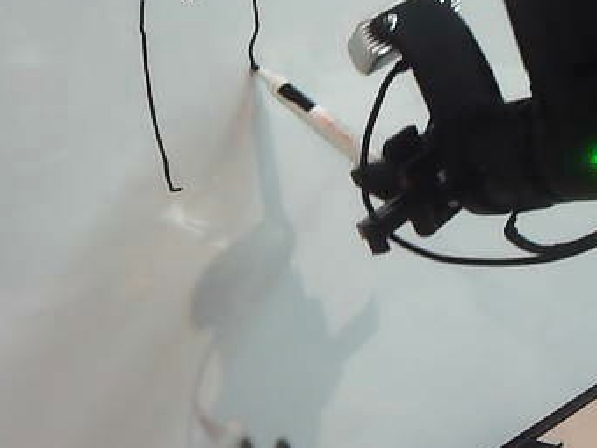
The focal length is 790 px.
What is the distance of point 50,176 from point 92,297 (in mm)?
85

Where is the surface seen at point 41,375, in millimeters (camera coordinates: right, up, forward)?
(-162, -94, 525)

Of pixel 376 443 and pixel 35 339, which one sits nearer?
pixel 35 339

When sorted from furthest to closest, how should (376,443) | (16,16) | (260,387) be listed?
(376,443), (260,387), (16,16)

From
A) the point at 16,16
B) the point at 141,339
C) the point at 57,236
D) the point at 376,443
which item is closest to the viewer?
the point at 16,16

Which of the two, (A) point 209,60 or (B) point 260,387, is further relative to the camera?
(B) point 260,387

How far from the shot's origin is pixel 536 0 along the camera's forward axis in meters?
0.337

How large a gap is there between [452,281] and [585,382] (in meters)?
0.241

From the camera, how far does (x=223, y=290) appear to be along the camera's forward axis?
58.0 centimetres

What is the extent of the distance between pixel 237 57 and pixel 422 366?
32.4 cm

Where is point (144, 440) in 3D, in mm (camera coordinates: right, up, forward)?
(-105, -148, 574)

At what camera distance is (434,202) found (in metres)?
0.429

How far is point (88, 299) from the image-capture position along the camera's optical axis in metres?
0.529

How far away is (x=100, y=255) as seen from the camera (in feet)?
1.727

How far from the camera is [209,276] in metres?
0.572

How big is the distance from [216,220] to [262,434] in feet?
0.578

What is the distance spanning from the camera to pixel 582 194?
366 mm

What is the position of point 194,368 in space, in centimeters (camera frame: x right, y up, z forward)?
(-7.4, -10.1, 58.2)

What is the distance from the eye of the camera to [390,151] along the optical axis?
437mm

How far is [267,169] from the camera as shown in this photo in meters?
0.577

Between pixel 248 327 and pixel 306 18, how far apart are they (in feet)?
0.756

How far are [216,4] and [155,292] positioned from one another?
19.9cm

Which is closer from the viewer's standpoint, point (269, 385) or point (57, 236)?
point (57, 236)
